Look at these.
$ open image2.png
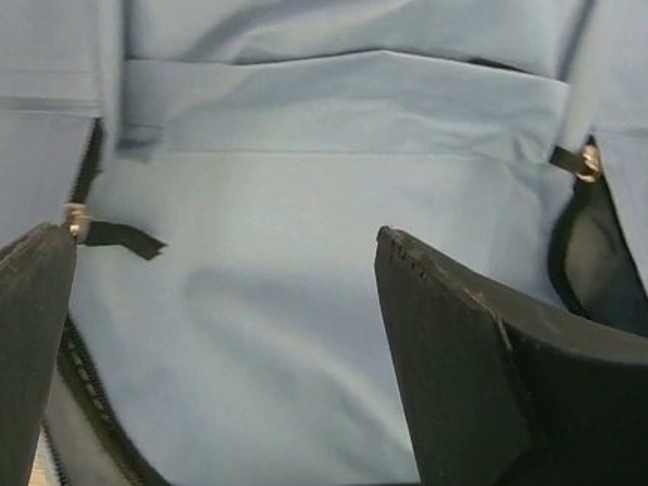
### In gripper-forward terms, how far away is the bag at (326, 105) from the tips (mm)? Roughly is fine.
100 mm

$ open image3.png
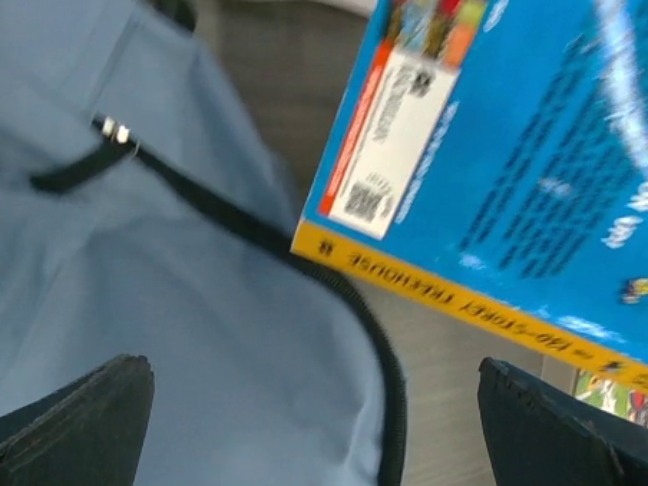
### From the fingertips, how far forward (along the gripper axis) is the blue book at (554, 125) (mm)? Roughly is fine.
80 mm

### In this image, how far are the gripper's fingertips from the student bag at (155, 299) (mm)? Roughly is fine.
116 mm

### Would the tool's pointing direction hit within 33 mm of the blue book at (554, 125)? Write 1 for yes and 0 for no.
0

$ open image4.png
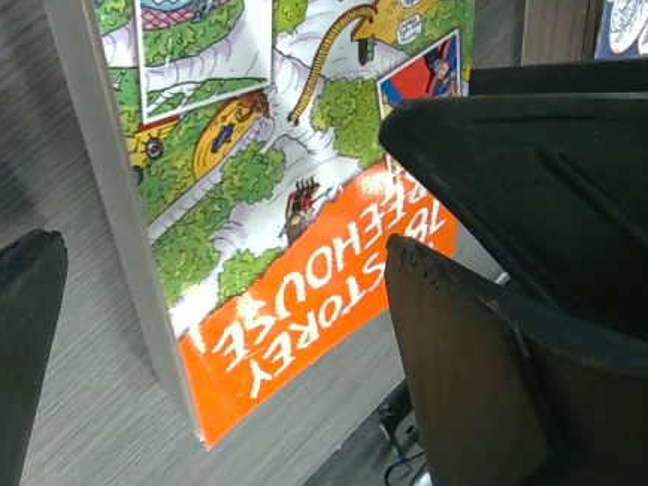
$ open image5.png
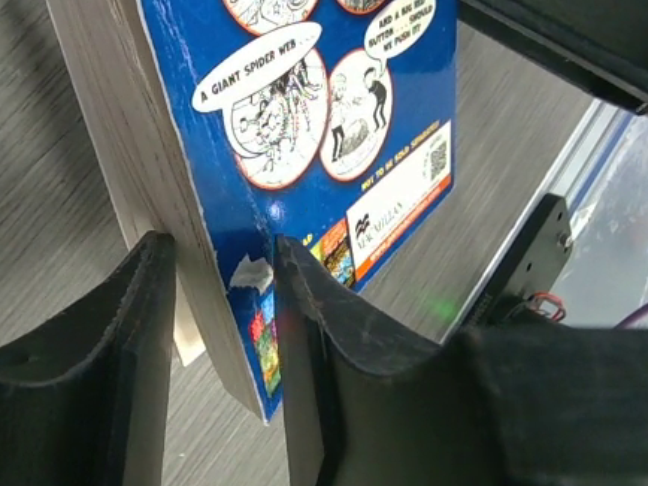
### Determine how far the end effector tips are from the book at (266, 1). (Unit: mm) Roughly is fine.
59 mm

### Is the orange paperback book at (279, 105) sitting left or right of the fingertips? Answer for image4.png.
right

